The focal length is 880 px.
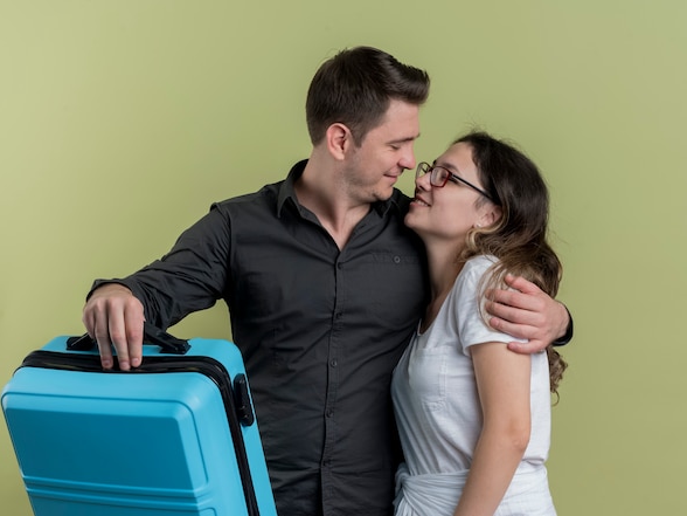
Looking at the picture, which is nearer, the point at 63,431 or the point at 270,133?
the point at 63,431

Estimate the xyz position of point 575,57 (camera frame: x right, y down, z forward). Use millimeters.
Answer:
(561, -483, 2120)

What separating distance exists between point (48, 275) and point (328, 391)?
3.48 ft

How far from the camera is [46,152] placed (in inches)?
93.7

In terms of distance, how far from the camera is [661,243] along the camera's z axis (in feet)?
7.05

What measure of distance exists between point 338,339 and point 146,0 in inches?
42.4

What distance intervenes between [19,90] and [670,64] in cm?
168

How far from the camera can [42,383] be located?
135 cm

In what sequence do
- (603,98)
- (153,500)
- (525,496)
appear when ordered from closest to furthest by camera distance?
(153,500) → (525,496) → (603,98)

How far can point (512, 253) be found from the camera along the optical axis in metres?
1.67

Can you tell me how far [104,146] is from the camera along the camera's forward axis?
234 centimetres

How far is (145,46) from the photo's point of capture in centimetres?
227

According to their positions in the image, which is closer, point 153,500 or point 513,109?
point 153,500

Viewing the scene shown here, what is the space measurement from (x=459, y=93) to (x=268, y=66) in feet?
1.60

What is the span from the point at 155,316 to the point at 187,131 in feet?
2.52

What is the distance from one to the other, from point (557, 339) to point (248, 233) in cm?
66

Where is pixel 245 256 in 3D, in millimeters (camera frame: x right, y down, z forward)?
(-199, -2, 1793)

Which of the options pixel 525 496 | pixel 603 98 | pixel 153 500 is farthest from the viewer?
pixel 603 98

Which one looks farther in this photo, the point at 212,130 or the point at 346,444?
the point at 212,130

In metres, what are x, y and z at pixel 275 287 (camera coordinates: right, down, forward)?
(-0.14, 0.06, 1.78)

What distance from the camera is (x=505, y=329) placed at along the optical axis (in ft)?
4.93

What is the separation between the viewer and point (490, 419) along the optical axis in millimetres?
1487

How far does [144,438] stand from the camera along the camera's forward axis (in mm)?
1288
